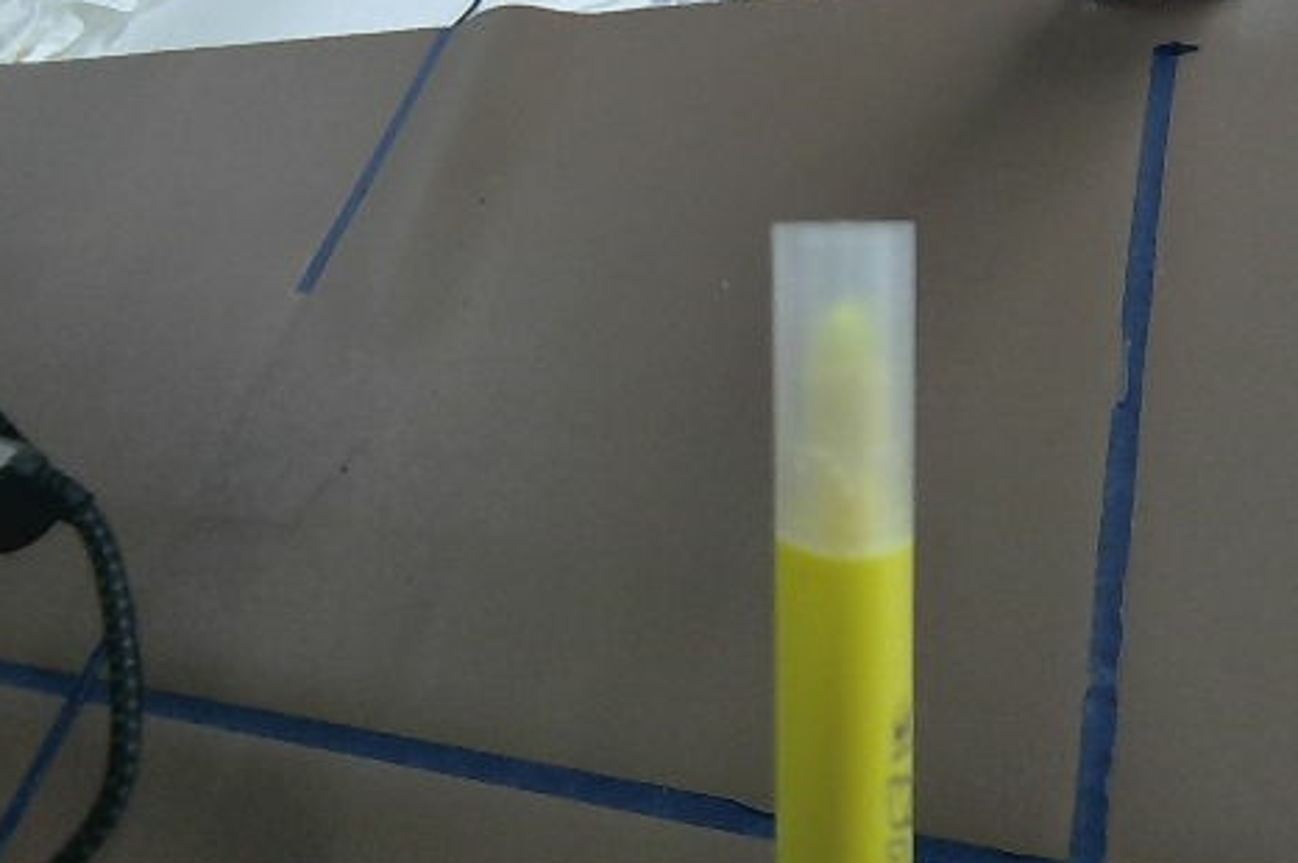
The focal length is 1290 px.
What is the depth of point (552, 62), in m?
0.690
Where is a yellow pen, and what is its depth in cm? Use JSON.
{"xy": [845, 274], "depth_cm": 13.2}
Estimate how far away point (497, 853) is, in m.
0.425
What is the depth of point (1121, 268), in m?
0.487
